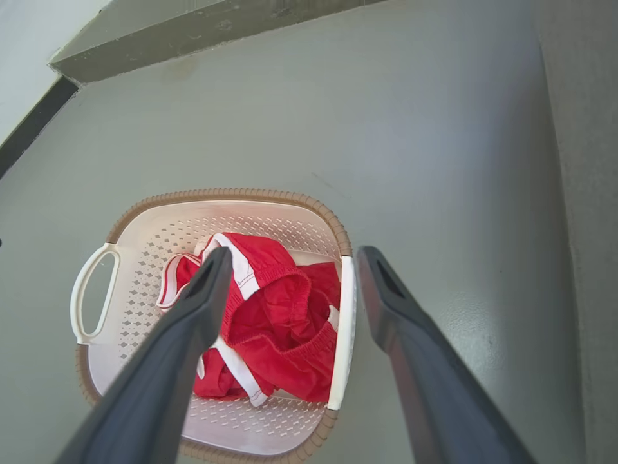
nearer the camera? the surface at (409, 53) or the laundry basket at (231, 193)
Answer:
the laundry basket at (231, 193)
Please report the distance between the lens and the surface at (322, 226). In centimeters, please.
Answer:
28.9cm
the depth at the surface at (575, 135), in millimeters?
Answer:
223mm
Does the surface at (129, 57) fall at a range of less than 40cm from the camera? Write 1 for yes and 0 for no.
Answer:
0
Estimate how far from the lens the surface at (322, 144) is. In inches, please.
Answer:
17.9in
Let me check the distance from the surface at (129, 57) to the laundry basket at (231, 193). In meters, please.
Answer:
0.562m
